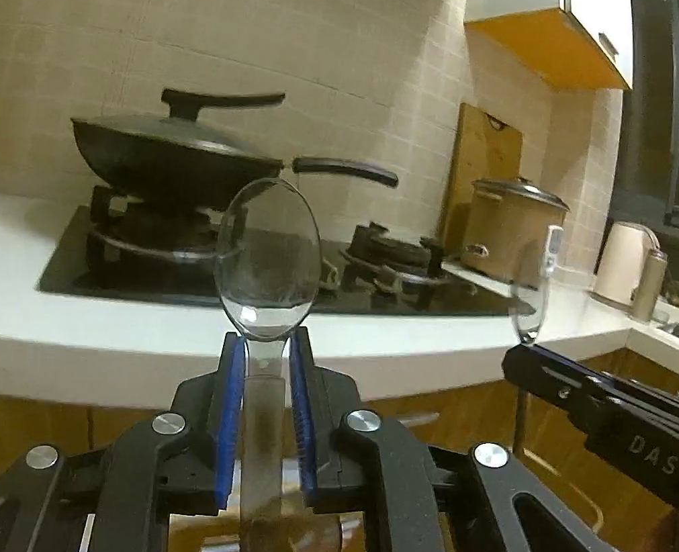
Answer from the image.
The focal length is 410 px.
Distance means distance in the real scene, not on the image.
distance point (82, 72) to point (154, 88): 15.6 centimetres
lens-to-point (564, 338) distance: 58.1 centimetres
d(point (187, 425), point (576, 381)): 15.0 centimetres
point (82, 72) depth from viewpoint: 61.6 centimetres
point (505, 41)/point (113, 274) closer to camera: point (113, 274)
